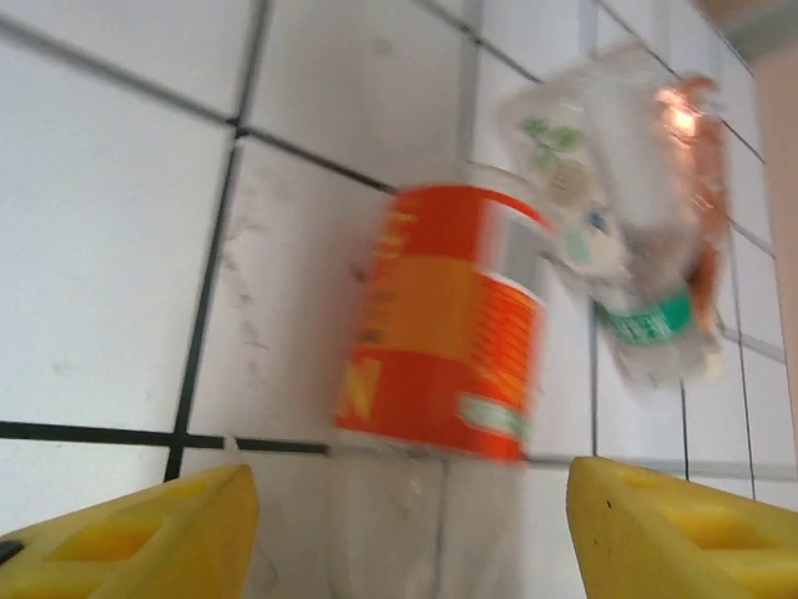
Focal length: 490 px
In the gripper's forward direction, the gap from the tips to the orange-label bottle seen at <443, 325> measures 4.7 cm.
